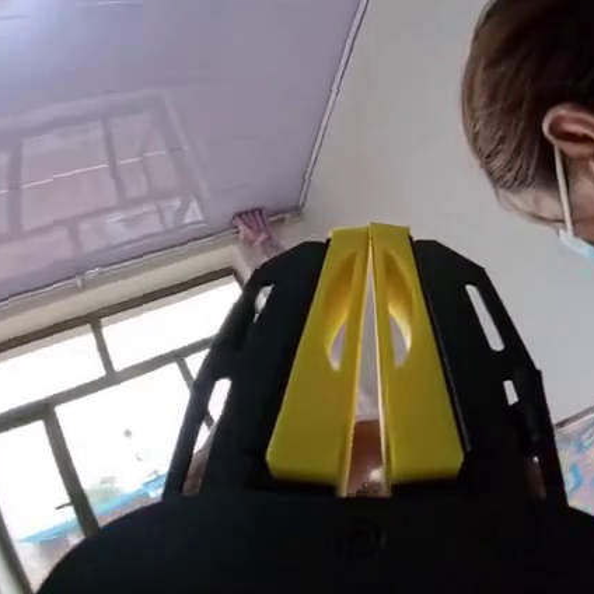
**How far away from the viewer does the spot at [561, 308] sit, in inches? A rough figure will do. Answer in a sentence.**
In this image, the depth of the spot at [561, 308] is roughly 59 in.

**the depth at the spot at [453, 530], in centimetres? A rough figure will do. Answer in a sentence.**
Along the camera's viewing axis, the spot at [453, 530] is 5 cm out.

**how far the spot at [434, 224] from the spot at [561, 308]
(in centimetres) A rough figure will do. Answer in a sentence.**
The distance separating the spot at [434, 224] and the spot at [561, 308] is roughly 82 cm.

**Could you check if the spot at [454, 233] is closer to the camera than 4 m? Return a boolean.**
True

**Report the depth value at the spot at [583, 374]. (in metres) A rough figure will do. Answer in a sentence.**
Along the camera's viewing axis, the spot at [583, 374] is 1.51 m out.

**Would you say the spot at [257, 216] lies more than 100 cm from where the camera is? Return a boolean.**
True

